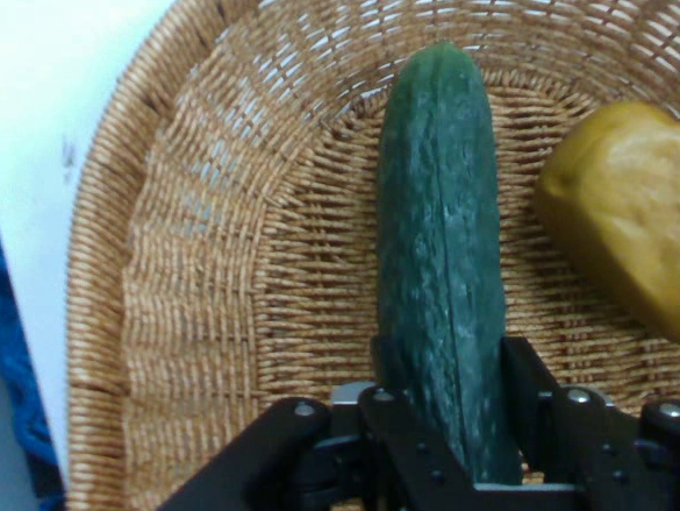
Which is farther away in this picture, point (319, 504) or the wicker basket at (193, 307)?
the wicker basket at (193, 307)
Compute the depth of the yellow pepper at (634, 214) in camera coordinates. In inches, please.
8.8in
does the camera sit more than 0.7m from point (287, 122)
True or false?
false
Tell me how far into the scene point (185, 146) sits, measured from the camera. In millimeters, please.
256mm
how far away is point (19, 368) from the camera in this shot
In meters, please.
0.539m
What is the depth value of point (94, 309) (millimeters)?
217mm
